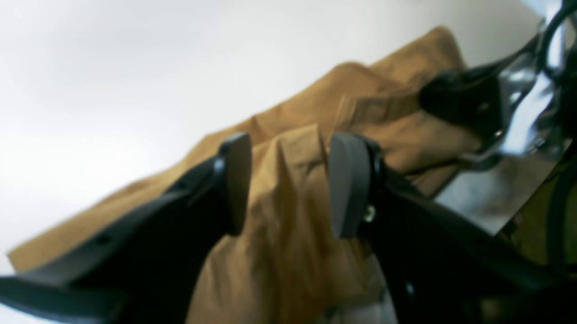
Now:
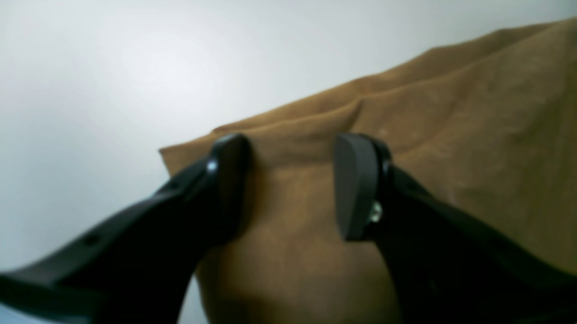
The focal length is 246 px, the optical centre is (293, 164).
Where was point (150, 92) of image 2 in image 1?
[15, 217]
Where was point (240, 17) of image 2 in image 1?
[81, 149]
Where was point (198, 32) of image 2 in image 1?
[49, 166]
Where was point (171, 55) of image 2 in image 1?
[30, 187]
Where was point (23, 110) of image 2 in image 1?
out of view
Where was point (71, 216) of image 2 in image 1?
out of view
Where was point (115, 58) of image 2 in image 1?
out of view
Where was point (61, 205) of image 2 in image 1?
out of view
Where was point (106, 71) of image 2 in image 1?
out of view
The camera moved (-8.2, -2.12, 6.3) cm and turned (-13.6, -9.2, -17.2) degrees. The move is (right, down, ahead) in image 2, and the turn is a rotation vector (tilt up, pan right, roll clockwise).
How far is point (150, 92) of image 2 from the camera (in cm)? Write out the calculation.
Match in image 1: (15, 217)
Lens distortion: too large to triangulate
Depth by eye: about 11.6 cm
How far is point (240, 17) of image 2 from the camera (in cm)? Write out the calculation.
Match in image 1: (81, 149)
Lens distortion: small
With the camera's turn undone = (81, 149) rotated by (13.6, 9.2, 17.2) degrees = (151, 39)
Shift in x = 151 - 240 = -89 px
Pixels from centre = 151 - 293 = -142 px
Depth = (focal length * move right - pixels from centre * move ahead) / shift = (246 * (-8.2) - (-142) * 6.3) / (-89) = (-2017.2 - (-894.6)) / (-89) = -1122.6 / (-89) = 12.6 cm
